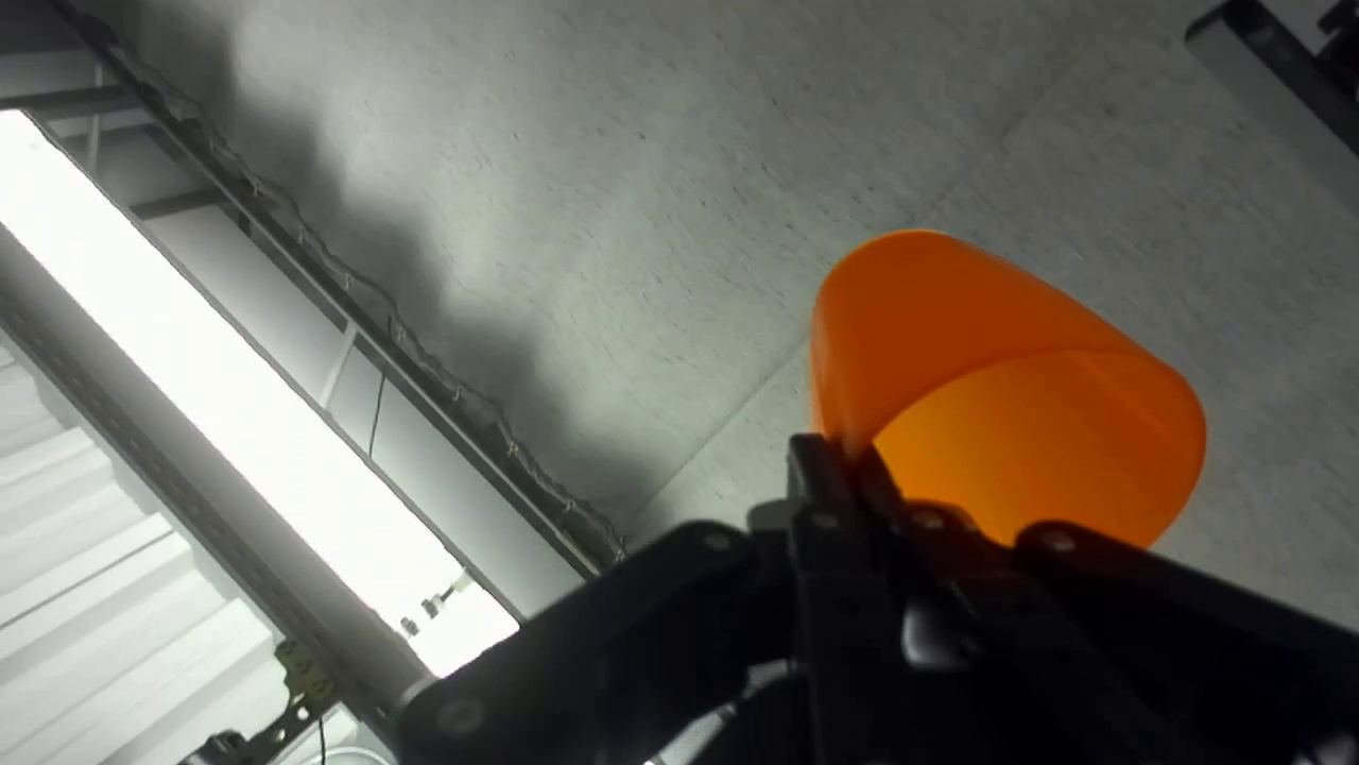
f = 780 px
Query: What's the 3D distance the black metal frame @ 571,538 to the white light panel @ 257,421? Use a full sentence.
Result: The distance from the black metal frame @ 571,538 to the white light panel @ 257,421 is 0.696 m.
